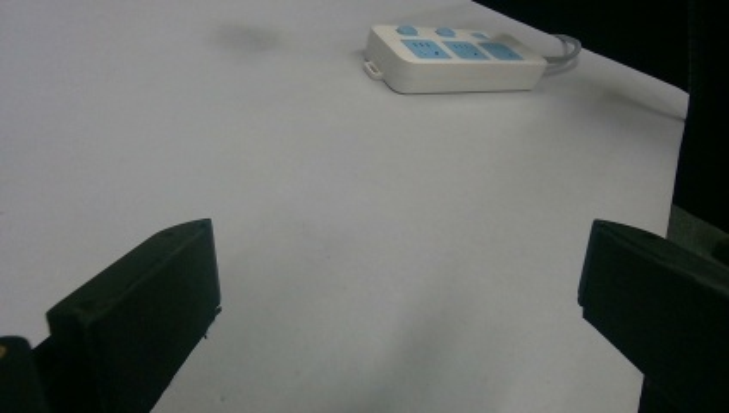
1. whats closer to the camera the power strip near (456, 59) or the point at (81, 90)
the point at (81, 90)
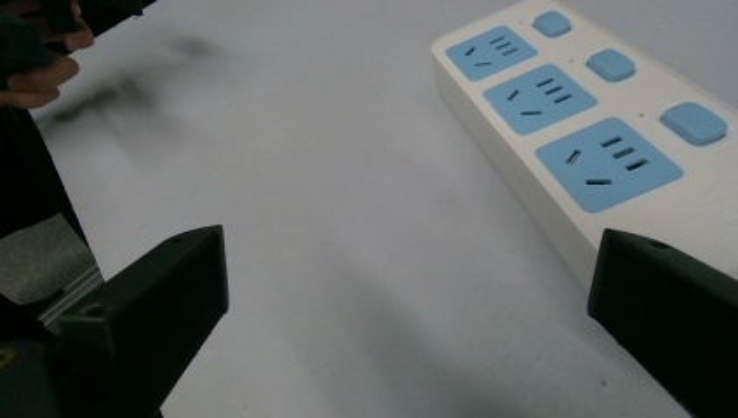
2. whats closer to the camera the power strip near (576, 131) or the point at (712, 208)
the point at (712, 208)
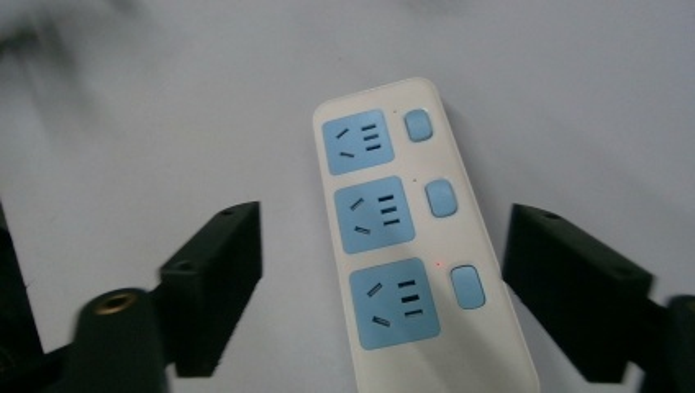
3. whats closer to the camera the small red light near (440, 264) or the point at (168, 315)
the point at (168, 315)
